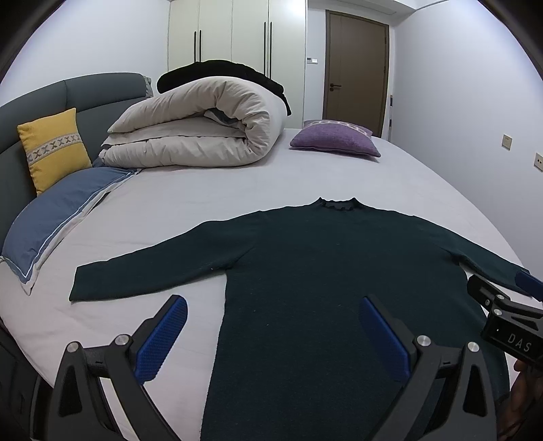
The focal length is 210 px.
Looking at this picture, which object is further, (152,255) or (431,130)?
(431,130)

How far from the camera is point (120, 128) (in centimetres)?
70.0

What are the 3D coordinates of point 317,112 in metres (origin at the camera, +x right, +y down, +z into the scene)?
(0.598, -1.608, 2.362)

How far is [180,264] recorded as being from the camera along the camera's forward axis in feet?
1.115

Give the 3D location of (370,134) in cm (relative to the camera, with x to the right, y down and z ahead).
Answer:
(55.4, -55.9, 97.4)

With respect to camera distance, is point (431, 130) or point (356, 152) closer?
point (356, 152)

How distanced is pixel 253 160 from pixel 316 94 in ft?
7.375

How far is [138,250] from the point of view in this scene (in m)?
0.367

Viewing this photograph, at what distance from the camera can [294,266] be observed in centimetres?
34.2

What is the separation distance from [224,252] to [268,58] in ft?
7.274

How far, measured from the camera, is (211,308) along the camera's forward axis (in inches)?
11.20

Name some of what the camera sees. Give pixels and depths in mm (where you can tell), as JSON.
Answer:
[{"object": "dark green sweater", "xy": [322, 270], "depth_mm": 335}, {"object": "rolled beige duvet", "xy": [200, 135], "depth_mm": 709}, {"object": "purple cushion", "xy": [334, 138], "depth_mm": 836}, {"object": "bed", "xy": [203, 190], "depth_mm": 584}, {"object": "yellow cushion", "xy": [54, 147]}, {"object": "blue pillow", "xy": [57, 217]}]

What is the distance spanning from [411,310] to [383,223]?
0.235 m

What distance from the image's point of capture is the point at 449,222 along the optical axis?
44.4 cm

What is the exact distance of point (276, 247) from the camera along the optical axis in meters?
0.377

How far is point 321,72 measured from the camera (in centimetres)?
201.2

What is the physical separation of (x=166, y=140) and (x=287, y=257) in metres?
0.702
